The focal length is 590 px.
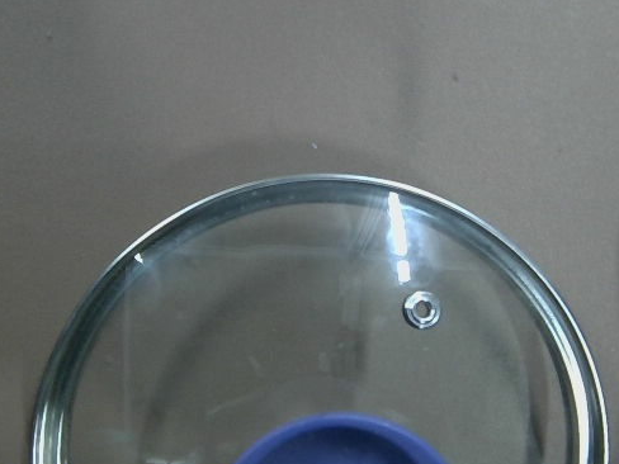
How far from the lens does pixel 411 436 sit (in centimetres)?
15.5

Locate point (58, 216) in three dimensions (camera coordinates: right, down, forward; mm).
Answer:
(-83, -5, 193)

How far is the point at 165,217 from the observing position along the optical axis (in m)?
0.194

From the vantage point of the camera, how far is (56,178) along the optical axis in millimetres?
193

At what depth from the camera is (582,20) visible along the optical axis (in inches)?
7.69

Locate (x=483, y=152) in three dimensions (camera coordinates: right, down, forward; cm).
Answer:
(5.7, -2.6, 19.6)

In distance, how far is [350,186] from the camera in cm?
19.2

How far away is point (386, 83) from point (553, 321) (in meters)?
0.095

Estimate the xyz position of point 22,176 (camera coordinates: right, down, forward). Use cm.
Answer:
(-9.5, -1.8, 19.2)

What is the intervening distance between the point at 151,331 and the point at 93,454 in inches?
1.77

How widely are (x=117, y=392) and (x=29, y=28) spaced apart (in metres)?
0.123

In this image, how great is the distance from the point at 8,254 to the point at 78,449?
0.068 meters

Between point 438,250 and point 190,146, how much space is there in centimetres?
8.8

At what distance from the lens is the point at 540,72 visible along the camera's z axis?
196 mm

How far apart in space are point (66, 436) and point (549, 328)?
0.531 ft

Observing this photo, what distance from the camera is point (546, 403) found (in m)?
0.198

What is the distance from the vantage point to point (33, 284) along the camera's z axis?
0.194m

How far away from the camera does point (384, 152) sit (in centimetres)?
19.5
